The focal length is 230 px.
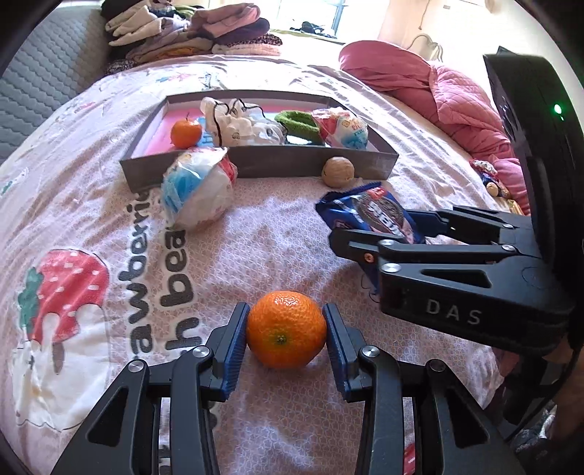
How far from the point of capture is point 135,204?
6.32 inches

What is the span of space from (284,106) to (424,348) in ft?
1.319

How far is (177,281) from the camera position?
0.424 ft

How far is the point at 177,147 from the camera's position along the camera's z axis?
0.705 ft

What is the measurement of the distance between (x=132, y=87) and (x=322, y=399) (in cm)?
70.3

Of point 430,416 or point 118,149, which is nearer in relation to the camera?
point 430,416

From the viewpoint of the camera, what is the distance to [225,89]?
0.374 metres

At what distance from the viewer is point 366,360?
0.238 feet

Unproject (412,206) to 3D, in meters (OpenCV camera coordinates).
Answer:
(0.141, -0.050, 0.225)

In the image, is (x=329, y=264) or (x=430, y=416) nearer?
(x=430, y=416)

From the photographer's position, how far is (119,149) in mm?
209

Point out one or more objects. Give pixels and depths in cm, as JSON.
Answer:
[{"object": "pink strawberry-print sheet", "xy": [110, 205], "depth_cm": 15.5}, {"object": "pink quilt", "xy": [438, 95], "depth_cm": 50.1}, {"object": "orange mandarin", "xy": [287, 329], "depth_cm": 9.6}]

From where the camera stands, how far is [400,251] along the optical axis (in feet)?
0.300

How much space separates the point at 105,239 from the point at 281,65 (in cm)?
76.9

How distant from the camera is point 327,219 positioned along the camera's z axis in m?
0.143

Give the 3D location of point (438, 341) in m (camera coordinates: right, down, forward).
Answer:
(0.115, 0.069, 0.135)

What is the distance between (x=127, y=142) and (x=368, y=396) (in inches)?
13.90

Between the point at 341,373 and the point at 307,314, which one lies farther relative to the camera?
the point at 307,314
